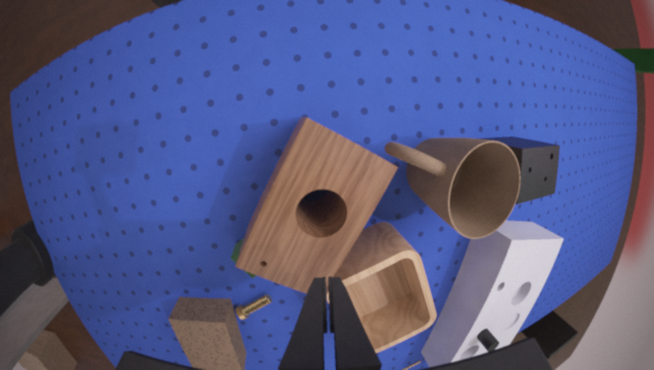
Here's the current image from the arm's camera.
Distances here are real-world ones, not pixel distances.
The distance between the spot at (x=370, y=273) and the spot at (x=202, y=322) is 16cm.
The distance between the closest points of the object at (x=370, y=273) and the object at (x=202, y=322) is 10cm.
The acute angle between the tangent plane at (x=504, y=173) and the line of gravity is 3 deg.
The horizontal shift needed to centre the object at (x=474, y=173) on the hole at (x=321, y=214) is 12cm.
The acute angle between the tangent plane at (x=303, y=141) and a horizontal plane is 0 deg.
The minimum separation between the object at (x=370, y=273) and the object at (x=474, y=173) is 3cm.
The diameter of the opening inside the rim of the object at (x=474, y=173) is 7cm.
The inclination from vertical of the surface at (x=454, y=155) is 2 deg.
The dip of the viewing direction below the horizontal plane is 73 deg.
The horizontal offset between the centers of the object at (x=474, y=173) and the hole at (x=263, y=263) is 16cm.
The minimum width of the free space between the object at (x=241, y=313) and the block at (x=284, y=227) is 6cm.
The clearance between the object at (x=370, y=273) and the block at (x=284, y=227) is 1cm.
